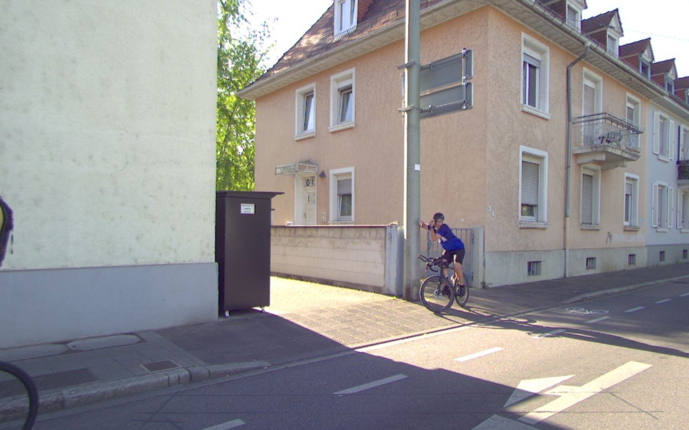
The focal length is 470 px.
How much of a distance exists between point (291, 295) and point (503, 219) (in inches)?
254

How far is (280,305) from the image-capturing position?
325 inches

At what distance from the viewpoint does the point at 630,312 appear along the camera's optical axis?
30.3 feet

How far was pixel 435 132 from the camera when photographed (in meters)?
13.6

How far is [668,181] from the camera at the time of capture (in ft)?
73.8

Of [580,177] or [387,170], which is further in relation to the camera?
[580,177]

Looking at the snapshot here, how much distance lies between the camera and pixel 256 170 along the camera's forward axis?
20915 millimetres

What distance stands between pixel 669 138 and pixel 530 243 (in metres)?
14.4

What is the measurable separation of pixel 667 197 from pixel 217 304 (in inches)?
932

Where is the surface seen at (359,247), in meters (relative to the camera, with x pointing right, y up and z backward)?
(0.35, -0.72, -10.78)

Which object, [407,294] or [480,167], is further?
[480,167]

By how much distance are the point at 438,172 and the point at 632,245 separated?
35.7 ft

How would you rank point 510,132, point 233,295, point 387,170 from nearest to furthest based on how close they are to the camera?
point 233,295 → point 510,132 → point 387,170

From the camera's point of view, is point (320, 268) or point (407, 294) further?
point (320, 268)

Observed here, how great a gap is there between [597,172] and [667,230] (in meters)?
8.18

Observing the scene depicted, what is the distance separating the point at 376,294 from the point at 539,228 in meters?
6.83

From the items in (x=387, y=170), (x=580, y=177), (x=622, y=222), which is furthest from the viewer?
(x=622, y=222)

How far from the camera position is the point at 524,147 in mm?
13517

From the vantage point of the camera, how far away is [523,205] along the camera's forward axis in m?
14.0

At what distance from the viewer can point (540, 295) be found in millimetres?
11167

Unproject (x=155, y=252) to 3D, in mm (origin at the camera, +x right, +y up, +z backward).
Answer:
(-2691, -513, -6544)

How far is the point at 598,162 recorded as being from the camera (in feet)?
55.6

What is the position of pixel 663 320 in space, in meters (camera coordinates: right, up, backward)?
(5.67, -1.81, -8.41)
